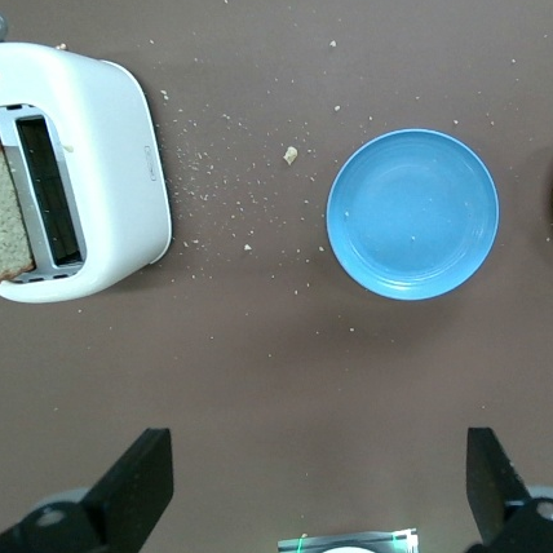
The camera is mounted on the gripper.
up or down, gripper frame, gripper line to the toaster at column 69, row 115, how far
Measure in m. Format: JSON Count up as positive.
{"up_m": 0.151}
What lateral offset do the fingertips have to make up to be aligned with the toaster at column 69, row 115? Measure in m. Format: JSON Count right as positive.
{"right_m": -0.226}
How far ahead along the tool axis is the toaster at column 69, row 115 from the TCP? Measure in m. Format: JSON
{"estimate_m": 0.261}
